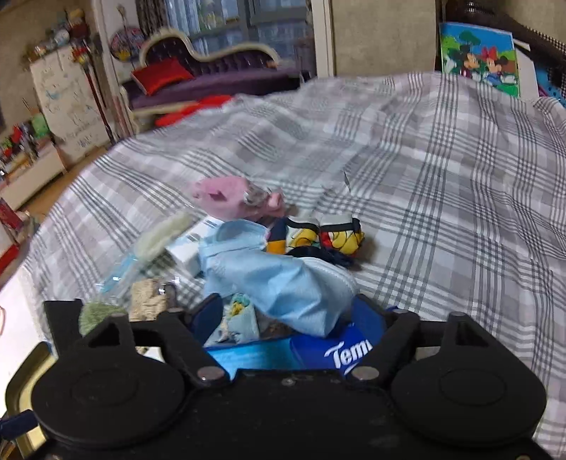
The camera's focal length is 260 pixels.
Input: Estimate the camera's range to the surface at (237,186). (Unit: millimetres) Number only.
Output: 302
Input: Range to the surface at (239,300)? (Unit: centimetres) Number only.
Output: 20.4
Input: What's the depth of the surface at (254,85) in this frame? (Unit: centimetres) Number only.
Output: 123.5
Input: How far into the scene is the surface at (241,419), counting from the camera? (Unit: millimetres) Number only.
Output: 42
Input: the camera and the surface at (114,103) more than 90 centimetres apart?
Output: yes
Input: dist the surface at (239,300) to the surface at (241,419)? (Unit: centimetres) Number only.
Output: 16.6
